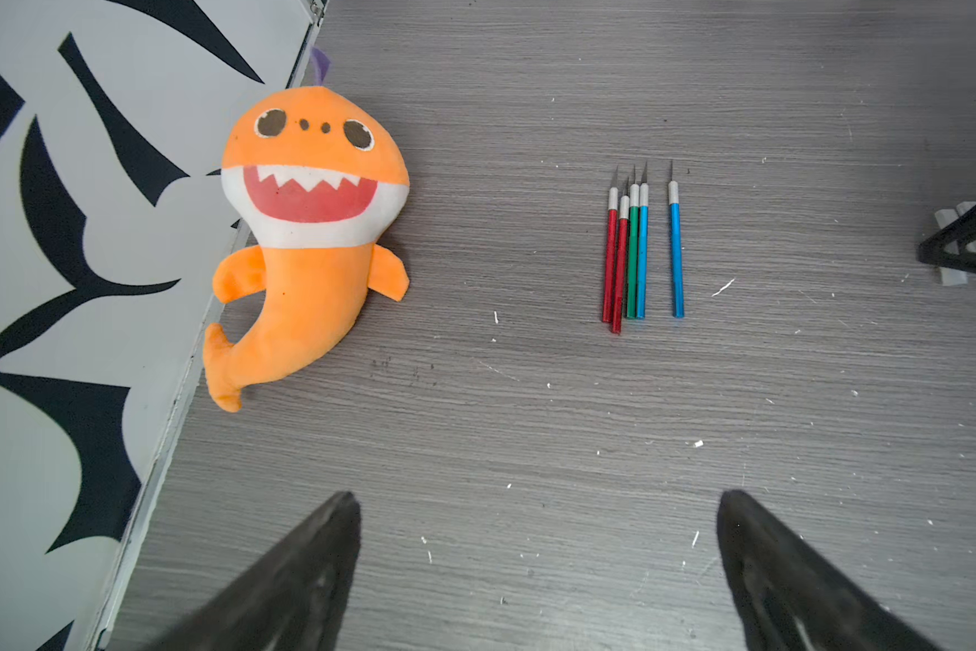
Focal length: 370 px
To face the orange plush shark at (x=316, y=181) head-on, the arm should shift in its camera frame up.
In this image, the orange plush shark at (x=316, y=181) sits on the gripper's left.
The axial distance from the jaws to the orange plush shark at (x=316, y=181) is 20.7 cm.
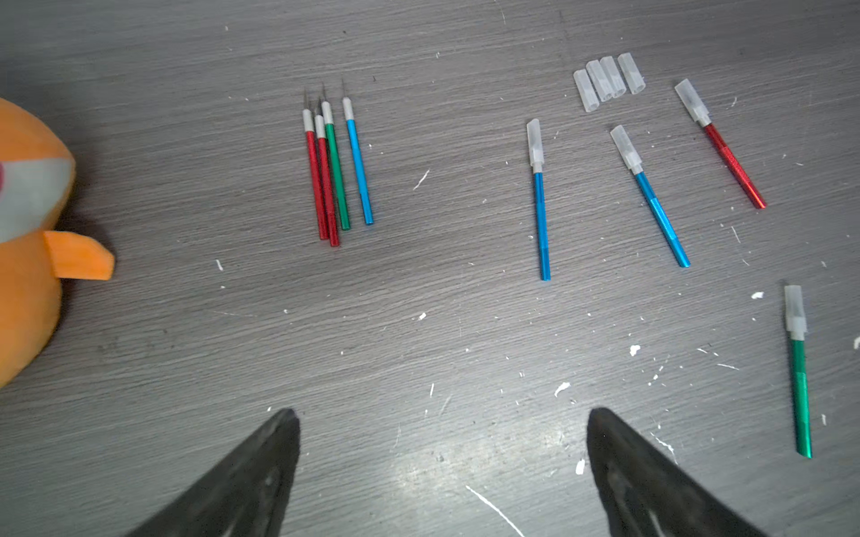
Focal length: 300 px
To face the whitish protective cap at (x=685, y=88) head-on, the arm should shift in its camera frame up.
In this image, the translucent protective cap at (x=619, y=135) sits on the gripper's right.
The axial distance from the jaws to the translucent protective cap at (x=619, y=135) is 25.0 cm.
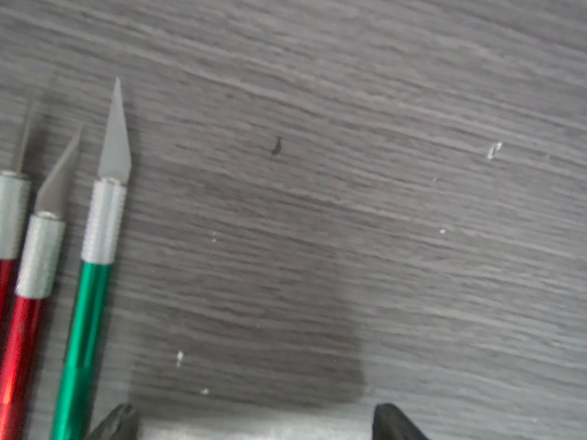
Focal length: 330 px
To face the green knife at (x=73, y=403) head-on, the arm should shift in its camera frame up.
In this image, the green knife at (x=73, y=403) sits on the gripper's left.
